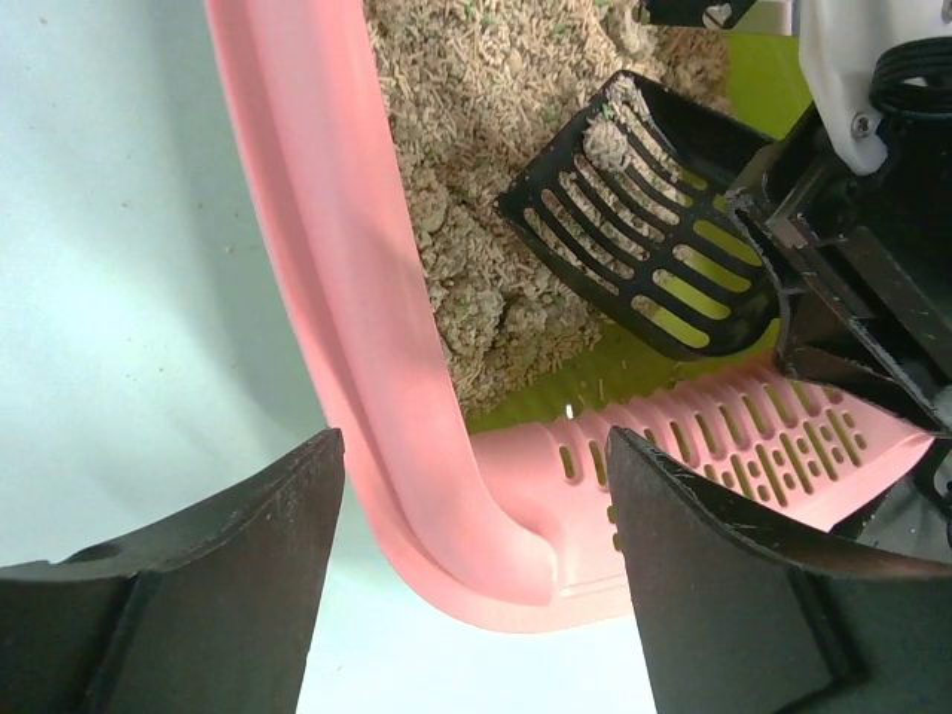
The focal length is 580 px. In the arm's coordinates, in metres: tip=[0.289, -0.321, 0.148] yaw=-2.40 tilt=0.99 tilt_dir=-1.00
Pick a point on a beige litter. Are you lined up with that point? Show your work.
Beige litter: at (484, 78)
Going straight down, the gripper lands at: (450, 427)
Error right in the picture ≈ 0.029 m
Error up in the picture ≈ 0.156 m
Picture right, in the arm's axes = (cos(yaw), sin(yaw)) = (cos(-2.40), sin(-2.40)) = (-0.737, -0.675)
Picture up, in the arm's axes = (-sin(yaw), cos(yaw)) = (0.675, -0.737)
Move = error right × picture right + error up × picture up = 0.029 × (-0.737, -0.675) + 0.156 × (0.675, -0.737) = (0.084, -0.135) m
New position = tip + move = (0.289, -0.321) + (0.084, -0.135) = (0.373, -0.456) m
Length of the move = √(0.084² + (-0.135)²) = 0.159 m
Lined up (within 0.02 m)? 0.159 ≥ 0.02, so no
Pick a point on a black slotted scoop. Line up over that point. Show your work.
Black slotted scoop: at (616, 204)
Going straight down, the gripper lands at: (450, 427)
Error right in the picture ≈ 0.088 m
Error up in the picture ≈ 0.099 m
Picture right, in the arm's axes = (cos(yaw), sin(yaw)) = (cos(-2.40), sin(-2.40)) = (-0.737, -0.675)
Picture up, in the arm's axes = (-sin(yaw), cos(yaw)) = (0.675, -0.737)
Move = error right × picture right + error up × picture up = 0.088 × (-0.737, -0.675) + 0.099 × (0.675, -0.737) = (0.002, -0.132) m
New position = tip + move = (0.289, -0.321) + (0.002, -0.132) = (0.291, -0.453) m
Length of the move = √(0.002² + (-0.132)²) = 0.132 m
Lined up to begin with (within 0.02 m)? 0.132 ≥ 0.02, so no
